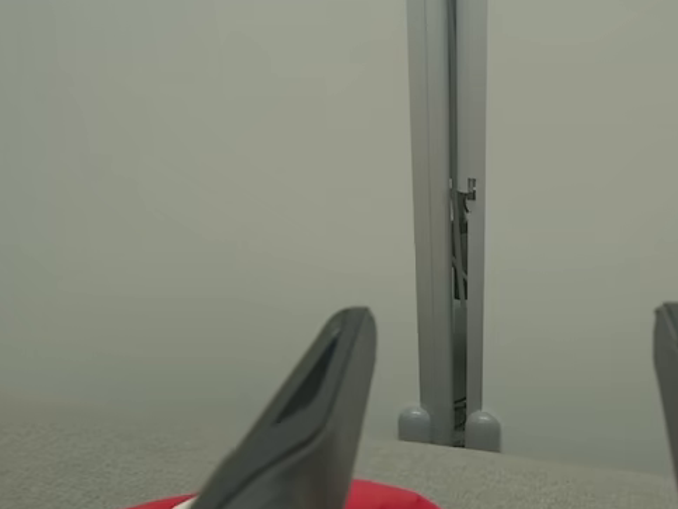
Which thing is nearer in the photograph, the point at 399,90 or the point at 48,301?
the point at 399,90

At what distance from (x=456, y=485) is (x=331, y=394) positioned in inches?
14.16

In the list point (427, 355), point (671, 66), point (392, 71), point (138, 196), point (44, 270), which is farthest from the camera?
point (44, 270)

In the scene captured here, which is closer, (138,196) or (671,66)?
(671,66)

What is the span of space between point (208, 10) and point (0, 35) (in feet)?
0.891

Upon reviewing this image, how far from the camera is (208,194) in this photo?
81.3cm

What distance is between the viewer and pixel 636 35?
0.573m

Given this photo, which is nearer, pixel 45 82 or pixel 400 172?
pixel 400 172

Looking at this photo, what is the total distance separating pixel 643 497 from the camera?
391mm

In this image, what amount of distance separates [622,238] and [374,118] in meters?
0.272

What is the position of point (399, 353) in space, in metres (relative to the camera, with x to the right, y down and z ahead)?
(0.066, 0.108, 0.764)

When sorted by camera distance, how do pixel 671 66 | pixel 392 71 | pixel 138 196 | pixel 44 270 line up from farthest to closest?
pixel 44 270 > pixel 138 196 > pixel 392 71 > pixel 671 66

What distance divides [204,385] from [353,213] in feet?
1.004

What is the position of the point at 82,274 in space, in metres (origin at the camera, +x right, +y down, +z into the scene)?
(-0.300, 0.025, 0.930)

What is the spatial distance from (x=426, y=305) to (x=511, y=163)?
180 millimetres

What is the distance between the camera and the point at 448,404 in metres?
0.769

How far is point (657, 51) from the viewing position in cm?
56.8

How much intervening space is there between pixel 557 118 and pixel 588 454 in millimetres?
358

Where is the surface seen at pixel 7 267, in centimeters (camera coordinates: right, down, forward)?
(-40.2, 1.7, 98.1)

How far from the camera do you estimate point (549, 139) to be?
63.6 cm

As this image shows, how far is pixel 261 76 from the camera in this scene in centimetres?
74.4

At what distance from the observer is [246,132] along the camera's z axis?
0.770m

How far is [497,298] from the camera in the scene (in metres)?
0.709
